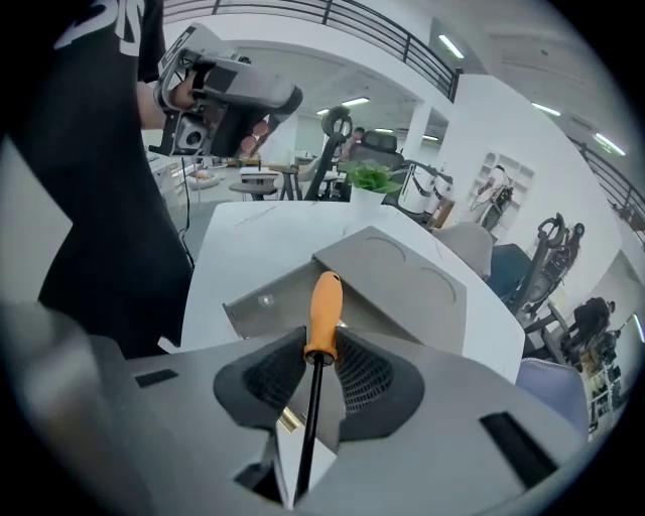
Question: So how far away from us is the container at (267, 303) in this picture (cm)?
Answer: 19.2 cm.

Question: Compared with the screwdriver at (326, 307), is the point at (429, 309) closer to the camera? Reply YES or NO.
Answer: NO.

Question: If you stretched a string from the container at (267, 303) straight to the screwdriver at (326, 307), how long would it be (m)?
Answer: Around 0.115 m.

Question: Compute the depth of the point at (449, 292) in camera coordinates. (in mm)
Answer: Roughly 212 mm.

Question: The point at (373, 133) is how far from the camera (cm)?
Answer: Estimated at 110.8 cm.

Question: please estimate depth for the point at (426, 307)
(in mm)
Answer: Close to 183 mm.

